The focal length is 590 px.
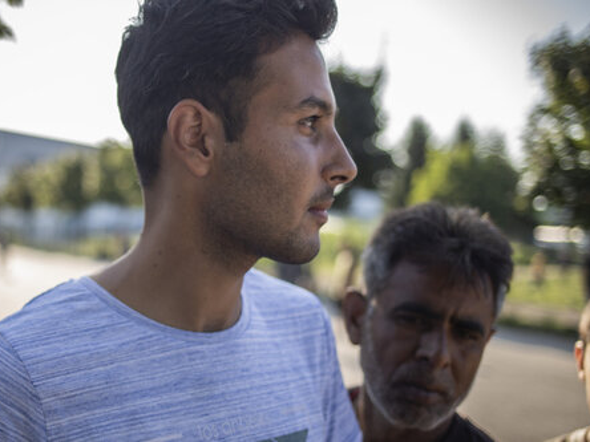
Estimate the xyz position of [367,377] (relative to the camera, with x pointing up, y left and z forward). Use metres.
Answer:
(-0.56, -0.26, 2.14)

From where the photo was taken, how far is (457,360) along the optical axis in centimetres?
207

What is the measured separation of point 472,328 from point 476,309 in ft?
0.22

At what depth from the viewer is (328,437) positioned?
1.67 m

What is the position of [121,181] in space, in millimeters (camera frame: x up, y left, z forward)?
(2848, 12373, 41102)

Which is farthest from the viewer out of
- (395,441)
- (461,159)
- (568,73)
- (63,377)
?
(461,159)

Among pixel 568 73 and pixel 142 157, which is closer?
pixel 142 157

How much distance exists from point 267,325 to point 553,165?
1765 mm

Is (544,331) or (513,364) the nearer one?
(513,364)

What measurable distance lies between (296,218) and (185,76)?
42cm

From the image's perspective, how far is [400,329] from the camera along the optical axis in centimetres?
211

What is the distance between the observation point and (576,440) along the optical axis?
2.14m

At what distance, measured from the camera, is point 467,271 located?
2.14 m

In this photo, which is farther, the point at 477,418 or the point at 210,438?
the point at 477,418

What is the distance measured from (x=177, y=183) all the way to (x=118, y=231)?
34513mm

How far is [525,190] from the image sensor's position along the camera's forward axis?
3593 millimetres

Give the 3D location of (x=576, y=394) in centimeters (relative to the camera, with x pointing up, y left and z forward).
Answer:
(-221, -356, 776)

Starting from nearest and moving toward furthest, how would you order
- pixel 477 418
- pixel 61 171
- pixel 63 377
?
pixel 63 377
pixel 477 418
pixel 61 171

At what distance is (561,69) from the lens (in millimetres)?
2743

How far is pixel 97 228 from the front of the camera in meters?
44.3

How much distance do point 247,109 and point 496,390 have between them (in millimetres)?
7456

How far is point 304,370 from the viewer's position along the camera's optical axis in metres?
1.61

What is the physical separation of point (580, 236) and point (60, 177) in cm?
4812
